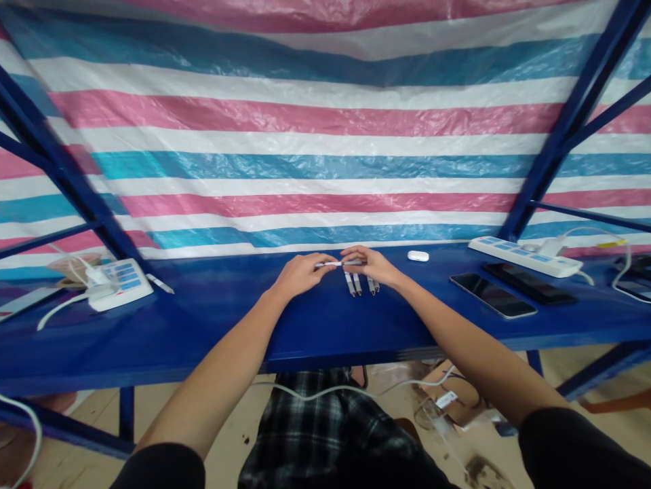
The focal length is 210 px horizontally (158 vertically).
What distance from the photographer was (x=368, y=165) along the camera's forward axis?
57.4cm

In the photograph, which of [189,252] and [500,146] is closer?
[500,146]

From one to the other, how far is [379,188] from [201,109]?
470mm

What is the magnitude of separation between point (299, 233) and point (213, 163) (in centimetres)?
31.3

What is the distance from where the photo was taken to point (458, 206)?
2.147 ft

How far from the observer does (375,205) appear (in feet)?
2.086

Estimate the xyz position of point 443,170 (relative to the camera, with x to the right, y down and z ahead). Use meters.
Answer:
(0.328, -0.270, 0.589)

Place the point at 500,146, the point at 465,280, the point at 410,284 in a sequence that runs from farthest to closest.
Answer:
the point at 465,280 → the point at 500,146 → the point at 410,284

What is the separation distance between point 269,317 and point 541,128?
81.2cm

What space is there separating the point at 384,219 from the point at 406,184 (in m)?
0.147

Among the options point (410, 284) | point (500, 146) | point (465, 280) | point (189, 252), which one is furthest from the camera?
point (465, 280)

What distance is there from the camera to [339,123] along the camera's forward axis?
20.28 inches

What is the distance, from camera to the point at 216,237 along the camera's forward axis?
0.648 meters

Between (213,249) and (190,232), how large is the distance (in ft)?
0.296

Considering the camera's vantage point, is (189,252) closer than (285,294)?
No

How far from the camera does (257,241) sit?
62.9 cm

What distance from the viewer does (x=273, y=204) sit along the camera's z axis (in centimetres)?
59.9

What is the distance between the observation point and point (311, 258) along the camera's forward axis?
42.1cm

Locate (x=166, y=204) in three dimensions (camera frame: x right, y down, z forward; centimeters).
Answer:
(-43.0, -14.2, 58.2)

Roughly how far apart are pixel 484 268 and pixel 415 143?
46.2 centimetres

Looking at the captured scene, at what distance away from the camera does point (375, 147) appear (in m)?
0.551

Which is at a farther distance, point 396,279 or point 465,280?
point 465,280

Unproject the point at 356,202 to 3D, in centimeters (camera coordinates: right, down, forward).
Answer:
(9.2, -16.1, 62.2)
